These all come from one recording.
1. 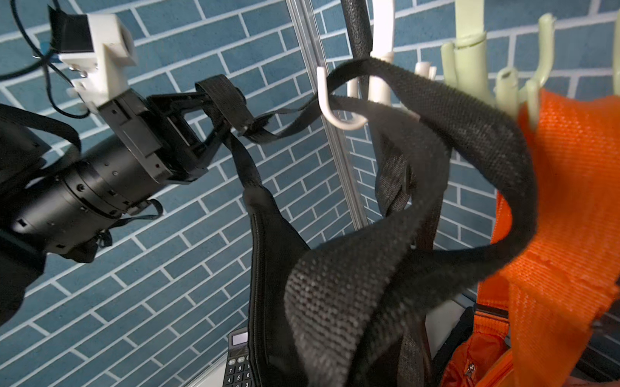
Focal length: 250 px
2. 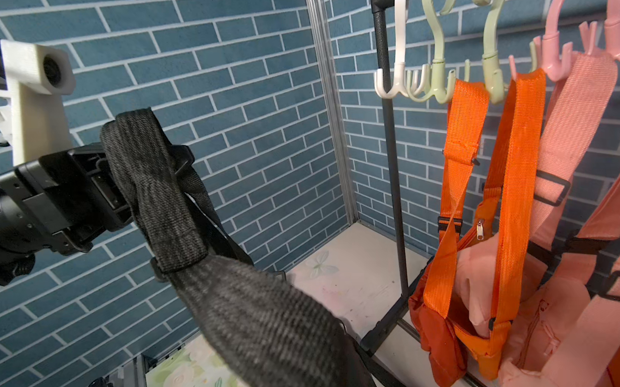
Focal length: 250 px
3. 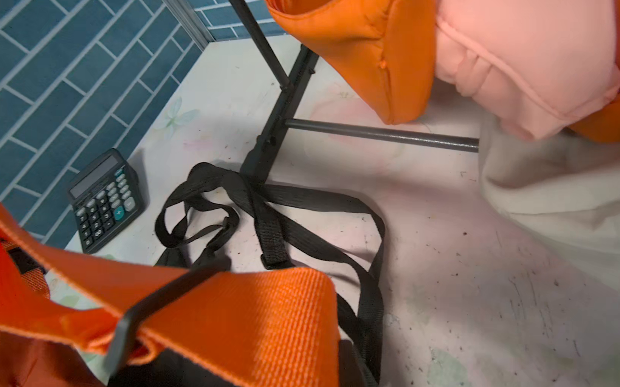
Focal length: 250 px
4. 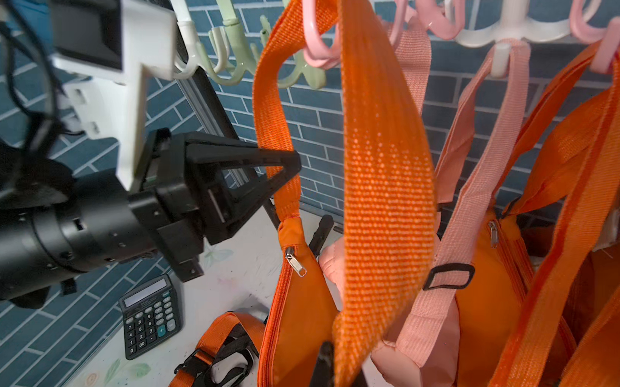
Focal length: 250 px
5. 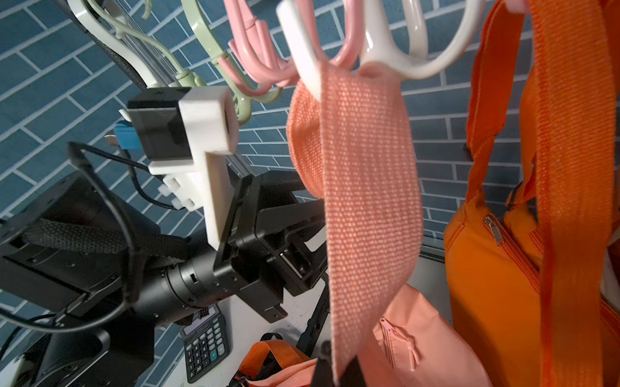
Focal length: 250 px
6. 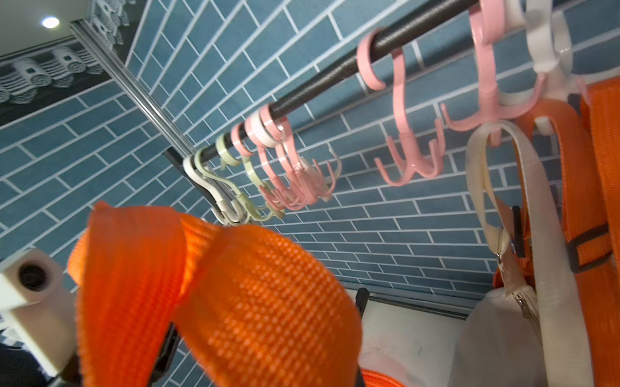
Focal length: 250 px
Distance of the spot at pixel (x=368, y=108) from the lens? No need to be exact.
422 mm.
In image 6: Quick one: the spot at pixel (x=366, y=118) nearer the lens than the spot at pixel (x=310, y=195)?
No.
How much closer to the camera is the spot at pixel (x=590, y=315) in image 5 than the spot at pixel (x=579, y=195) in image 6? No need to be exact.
51 mm.
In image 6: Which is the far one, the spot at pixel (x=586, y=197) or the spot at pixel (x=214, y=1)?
The spot at pixel (x=214, y=1).
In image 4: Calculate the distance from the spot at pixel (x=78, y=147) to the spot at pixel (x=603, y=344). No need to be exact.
799 mm.
